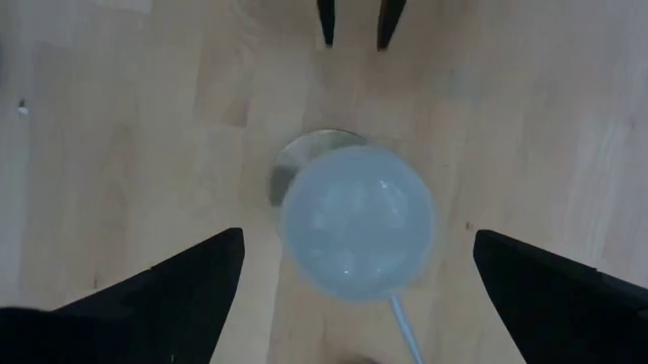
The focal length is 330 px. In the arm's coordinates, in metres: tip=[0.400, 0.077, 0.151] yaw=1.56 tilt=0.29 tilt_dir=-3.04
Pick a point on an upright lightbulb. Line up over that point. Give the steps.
Upright lightbulb: at (356, 222)
Where the gripper would land: (355, 231)
Offset right in the picture ≈ 0.000 m
Offset up in the picture ≈ 0.003 m
Picture right, in the arm's axes = (cos(yaw), sin(yaw)) = (cos(1.56), sin(1.56)) = (0.011, 1.000)
Picture up, in the arm's axes = (-sin(yaw), cos(yaw)) = (-1.000, 0.011)
Move = offset right × picture right + offset up × picture up = 0.000 × (0.011, 1.000) + 0.003 × (-1.000, 0.011) = (-0.003, 0.000) m
Goal = tip + move = (0.400, 0.077) + (-0.003, 0.000) = (0.397, 0.077) m
Length of the move = √((-0.003)² + 0.000²) = 0.003 m
Lined up already (within 0.02 m)? 0.003 < 0.02, so yes
